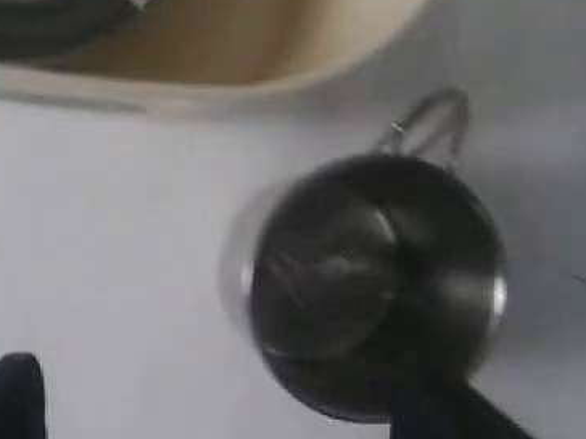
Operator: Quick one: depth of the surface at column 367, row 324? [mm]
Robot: 328 millimeters
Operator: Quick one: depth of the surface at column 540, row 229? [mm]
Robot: 351 millimeters
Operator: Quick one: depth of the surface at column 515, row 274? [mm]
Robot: 348 millimeters
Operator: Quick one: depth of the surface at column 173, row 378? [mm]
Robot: 307 millimeters
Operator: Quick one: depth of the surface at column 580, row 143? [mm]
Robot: 357 millimeters
